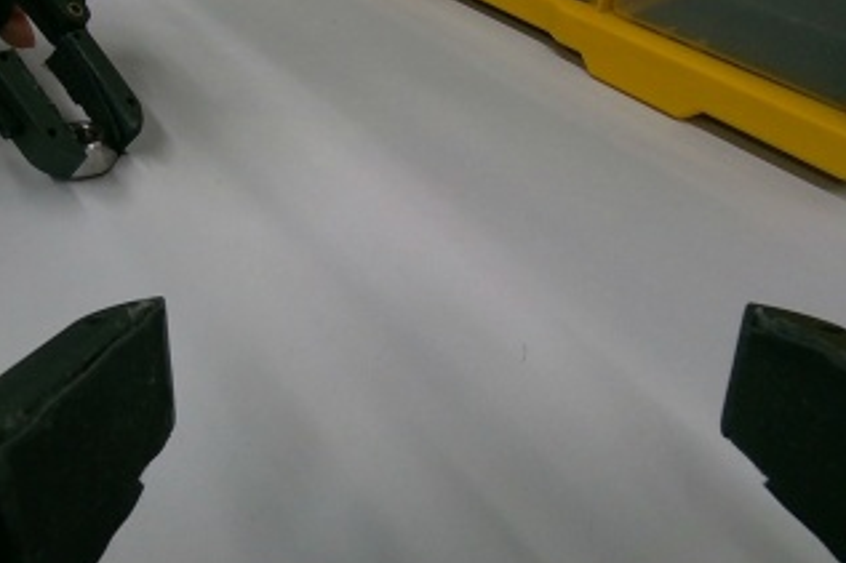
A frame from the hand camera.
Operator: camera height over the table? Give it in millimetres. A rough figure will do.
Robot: The camera is at 136 millimetres.
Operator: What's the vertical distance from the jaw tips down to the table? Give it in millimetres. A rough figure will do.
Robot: I'd estimate 50 millimetres.
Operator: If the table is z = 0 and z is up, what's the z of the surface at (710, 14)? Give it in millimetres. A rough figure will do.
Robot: It's 39 millimetres up.
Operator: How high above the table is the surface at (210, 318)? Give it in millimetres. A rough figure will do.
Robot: It's 0 millimetres up.
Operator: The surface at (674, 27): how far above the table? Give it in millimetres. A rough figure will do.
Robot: It's 29 millimetres up.
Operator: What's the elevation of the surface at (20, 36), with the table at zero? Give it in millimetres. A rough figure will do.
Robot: It's 26 millimetres up.
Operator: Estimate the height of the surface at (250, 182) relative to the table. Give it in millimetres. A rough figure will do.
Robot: It's 0 millimetres up.
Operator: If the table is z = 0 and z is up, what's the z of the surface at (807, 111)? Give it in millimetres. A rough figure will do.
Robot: Its height is 24 millimetres.
